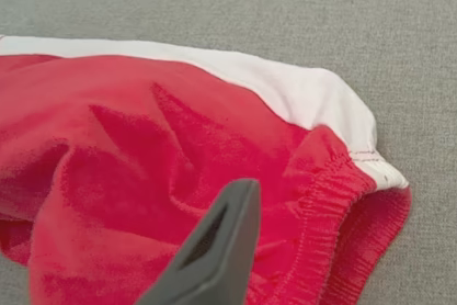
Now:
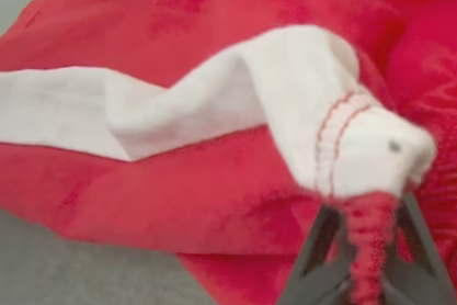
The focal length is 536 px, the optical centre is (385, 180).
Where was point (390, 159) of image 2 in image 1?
[312, 102]
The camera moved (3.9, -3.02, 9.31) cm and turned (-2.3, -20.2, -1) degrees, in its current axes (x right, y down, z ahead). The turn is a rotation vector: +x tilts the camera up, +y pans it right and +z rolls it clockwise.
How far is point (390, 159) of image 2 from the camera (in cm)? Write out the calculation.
Match in image 1: (312, 102)
Lens distortion: small
With the camera's turn undone = (312, 102) rotated by (2.3, 20.2, 1) degrees = (505, 79)
Shift in x = 505 - 390 = 115 px
Pixels from centre = 505 - 385 = 120 px
Depth = (focal length * move right - pixels from centre * move ahead) / shift = (536 * 3.9 - 120 * 9.31) / 115 = (2090.4 - 1117.2) / 115 = 973.2 / 115 = 8.5 cm
